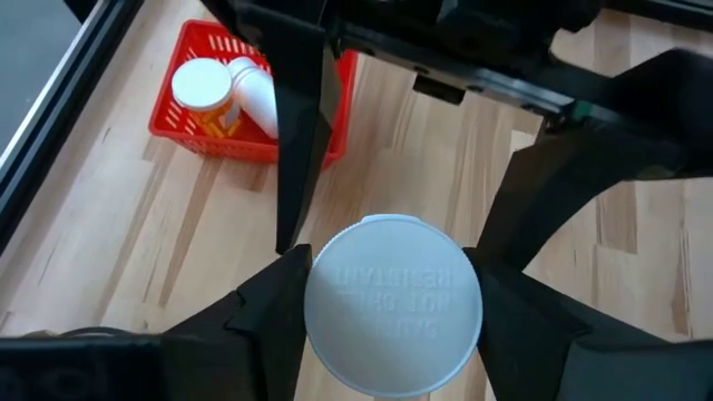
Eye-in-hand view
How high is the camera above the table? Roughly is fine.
311 mm.
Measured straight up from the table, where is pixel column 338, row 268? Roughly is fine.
220 mm.
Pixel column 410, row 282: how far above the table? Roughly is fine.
221 mm.
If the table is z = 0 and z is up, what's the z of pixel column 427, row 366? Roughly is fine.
218 mm.
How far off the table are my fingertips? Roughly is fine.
203 mm.
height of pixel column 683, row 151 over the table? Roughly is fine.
226 mm.
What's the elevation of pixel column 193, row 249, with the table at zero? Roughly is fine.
0 mm.
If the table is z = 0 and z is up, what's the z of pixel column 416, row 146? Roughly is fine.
0 mm.
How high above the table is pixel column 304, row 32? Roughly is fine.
228 mm.
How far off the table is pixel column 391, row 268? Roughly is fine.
222 mm.
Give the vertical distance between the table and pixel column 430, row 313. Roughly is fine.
220 mm.
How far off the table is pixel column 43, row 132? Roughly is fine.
16 mm.
